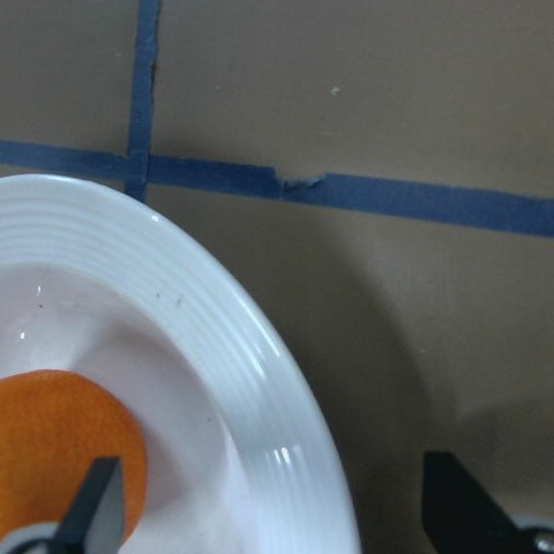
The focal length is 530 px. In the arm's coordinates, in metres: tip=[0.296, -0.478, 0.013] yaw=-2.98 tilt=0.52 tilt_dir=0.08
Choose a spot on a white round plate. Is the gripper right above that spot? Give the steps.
White round plate: at (34, 271)
Where the gripper would land: (270, 473)
Error right in the image: about -0.082 m
Error up in the image: about 0.060 m
Image right, in the arm's axes = (cos(yaw), sin(yaw)) = (cos(-2.98), sin(-2.98)) = (-0.987, -0.161)
Image up, in the arm's axes = (-sin(yaw), cos(yaw)) = (0.161, -0.987)
Move = error right * image right + error up * image up = -0.082 * (-0.987, -0.161) + 0.060 * (0.161, -0.987) = (0.091, -0.046) m
Target = tip + move = (0.296, -0.478) + (0.091, -0.046) = (0.387, -0.524) m
Distance to move = sqrt(0.091^2 + (-0.046)^2) = 0.102 m
Lined up (within 0.02 m)? 0.102 >= 0.02, so no
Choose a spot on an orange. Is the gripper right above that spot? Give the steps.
Orange: at (0, 462)
Where the gripper would land: (270, 473)
Error right in the image: about -0.059 m
Error up in the image: about 0.010 m
Image right, in the arm's axes = (cos(yaw), sin(yaw)) = (cos(-2.98), sin(-2.98)) = (-0.987, -0.161)
Image up, in the arm's axes = (-sin(yaw), cos(yaw)) = (0.161, -0.987)
Move = error right * image right + error up * image up = -0.059 * (-0.987, -0.161) + 0.010 * (0.161, -0.987) = (0.060, 0.000) m
Target = tip + move = (0.296, -0.478) + (0.060, 0.000) = (0.356, -0.478) m
Distance to move = sqrt(0.060^2 + 0.000^2) = 0.060 m
Lined up (within 0.02 m)? 0.060 >= 0.02, so no
